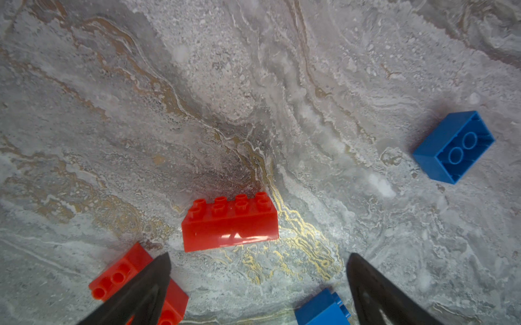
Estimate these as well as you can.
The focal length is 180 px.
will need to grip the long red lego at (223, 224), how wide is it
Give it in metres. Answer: 0.033 metres, roughly.
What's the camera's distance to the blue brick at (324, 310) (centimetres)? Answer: Close to 15.9 centimetres.
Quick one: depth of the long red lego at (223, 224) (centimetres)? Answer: The depth is 12.1 centimetres.
